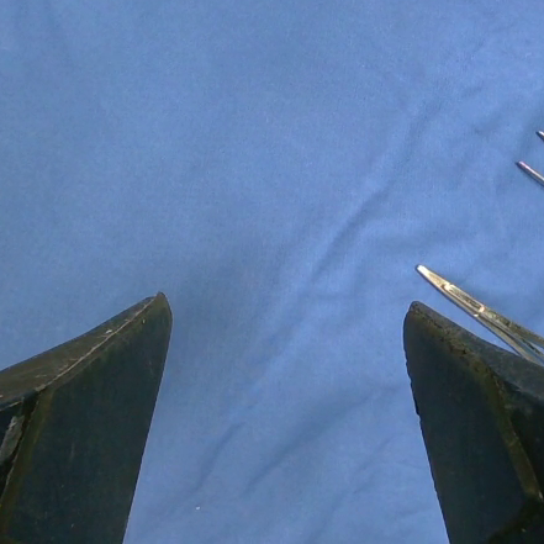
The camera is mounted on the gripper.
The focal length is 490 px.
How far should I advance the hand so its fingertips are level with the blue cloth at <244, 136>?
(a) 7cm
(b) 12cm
(b)
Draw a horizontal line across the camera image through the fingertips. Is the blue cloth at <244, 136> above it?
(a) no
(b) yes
(b)
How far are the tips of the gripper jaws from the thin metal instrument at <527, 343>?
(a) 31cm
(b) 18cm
(b)
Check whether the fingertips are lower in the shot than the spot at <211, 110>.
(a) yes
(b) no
(a)
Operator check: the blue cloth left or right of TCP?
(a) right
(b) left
(b)
